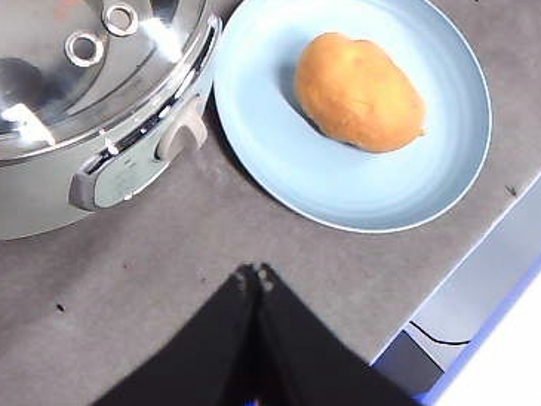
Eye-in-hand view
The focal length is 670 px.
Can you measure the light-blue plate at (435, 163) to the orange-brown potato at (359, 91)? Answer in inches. 3.3in
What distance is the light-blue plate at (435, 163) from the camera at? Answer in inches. 18.7in
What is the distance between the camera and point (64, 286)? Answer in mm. 401mm
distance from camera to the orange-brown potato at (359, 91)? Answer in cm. 43.2cm
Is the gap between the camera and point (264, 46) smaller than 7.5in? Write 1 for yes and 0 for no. 0
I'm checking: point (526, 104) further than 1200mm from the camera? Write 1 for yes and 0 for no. 0
